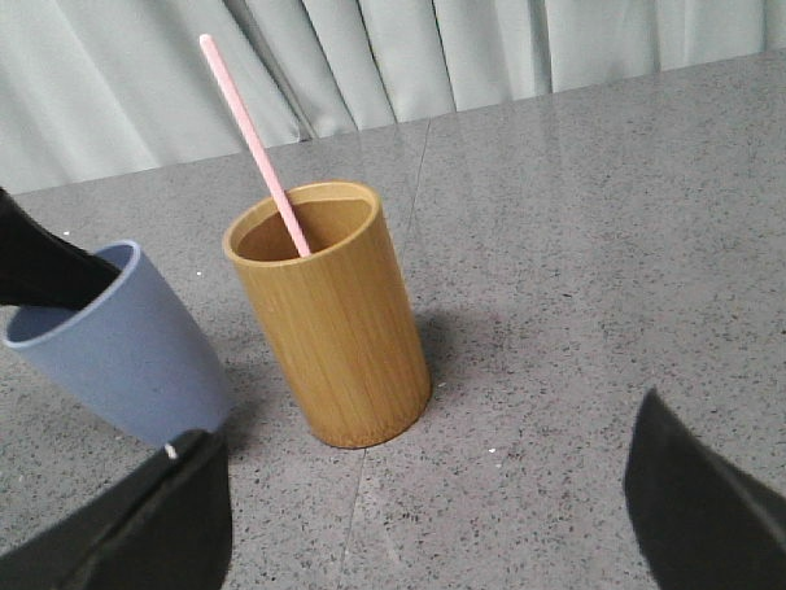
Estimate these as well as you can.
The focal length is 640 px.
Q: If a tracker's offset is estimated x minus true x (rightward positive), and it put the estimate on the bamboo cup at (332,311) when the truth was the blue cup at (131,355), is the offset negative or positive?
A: Positive
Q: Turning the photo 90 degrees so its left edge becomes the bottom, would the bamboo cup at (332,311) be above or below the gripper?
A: Below
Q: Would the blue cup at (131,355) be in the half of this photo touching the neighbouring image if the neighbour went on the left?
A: Yes
